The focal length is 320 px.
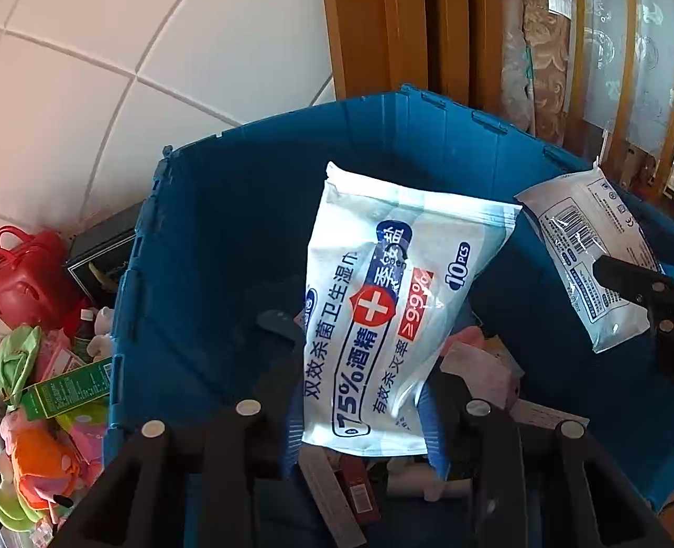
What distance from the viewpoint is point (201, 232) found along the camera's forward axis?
401 mm

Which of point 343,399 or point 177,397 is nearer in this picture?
point 343,399

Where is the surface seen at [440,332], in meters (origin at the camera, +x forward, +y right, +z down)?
(0.091, 0.031, 0.017)

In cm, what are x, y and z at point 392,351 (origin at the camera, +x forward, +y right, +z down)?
(9.3, 1.6, 2.3)

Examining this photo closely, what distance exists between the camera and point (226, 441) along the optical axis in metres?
0.064

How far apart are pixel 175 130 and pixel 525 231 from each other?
69.8 centimetres

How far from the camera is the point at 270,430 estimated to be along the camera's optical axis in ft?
0.236

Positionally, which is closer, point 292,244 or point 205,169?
point 205,169

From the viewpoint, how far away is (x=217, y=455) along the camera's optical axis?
60 mm

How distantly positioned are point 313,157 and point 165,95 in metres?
0.393

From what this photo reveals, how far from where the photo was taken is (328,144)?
19.25 inches

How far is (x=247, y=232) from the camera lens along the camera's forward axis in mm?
528

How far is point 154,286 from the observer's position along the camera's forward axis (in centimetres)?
21.0

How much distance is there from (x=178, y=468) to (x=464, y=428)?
0.074 meters

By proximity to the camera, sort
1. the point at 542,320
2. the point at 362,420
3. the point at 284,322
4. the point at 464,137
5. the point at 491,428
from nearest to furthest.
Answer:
the point at 491,428, the point at 362,420, the point at 542,320, the point at 464,137, the point at 284,322

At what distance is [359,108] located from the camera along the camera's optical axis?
1.540 feet

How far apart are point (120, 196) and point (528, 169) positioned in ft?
2.603
